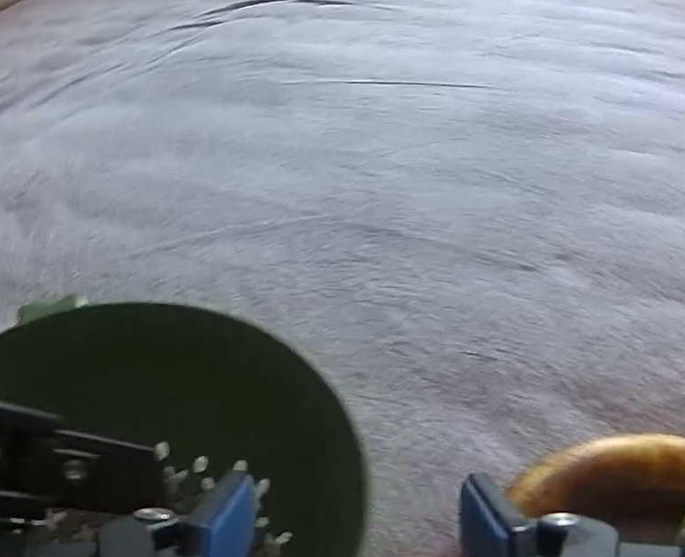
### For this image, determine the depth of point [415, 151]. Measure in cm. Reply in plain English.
The camera sees point [415, 151] at a depth of 55.8 centimetres.

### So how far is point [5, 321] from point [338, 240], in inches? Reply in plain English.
The segment joining point [5, 321] and point [338, 240] has a length of 8.9 inches.

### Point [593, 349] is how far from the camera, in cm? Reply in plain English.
The distance between the lens and point [593, 349] is 35.6 centimetres.

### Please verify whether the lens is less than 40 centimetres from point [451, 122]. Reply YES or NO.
NO.

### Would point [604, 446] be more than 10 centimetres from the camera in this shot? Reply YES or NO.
YES.

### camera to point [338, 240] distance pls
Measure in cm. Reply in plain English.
In this image, the depth of point [338, 240] is roughly 45.2 centimetres.

